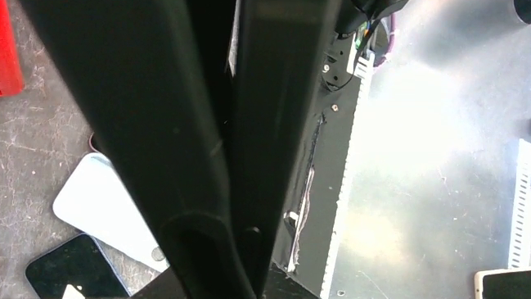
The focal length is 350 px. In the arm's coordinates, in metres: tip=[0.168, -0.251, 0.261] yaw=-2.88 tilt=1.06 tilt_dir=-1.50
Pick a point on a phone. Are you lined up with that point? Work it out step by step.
Phone: pixel (72, 274)
Going straight down, the gripper lands at: (155, 241)
Gap right in the picture ≈ -0.080 m
Gap up in the picture ≈ -0.032 m
Picture right, in the arm's axes = (cos(yaw), sin(yaw)) = (cos(-2.88), sin(-2.88)) = (-0.966, -0.259)
Picture up, in the arm's axes = (-sin(yaw), cos(yaw)) = (0.259, -0.966)
Move = gap right × picture right + gap up × picture up = -0.080 × (-0.966, -0.259) + (-0.032) × (0.259, -0.966) = (0.069, 0.052) m
Target = tip + move = (0.168, -0.251) + (0.069, 0.052) = (0.237, -0.199) m
Length of the move = √(0.069² + 0.052²) = 0.086 m
Lined up (within 0.02 m)? 0.086 ≥ 0.02, so no
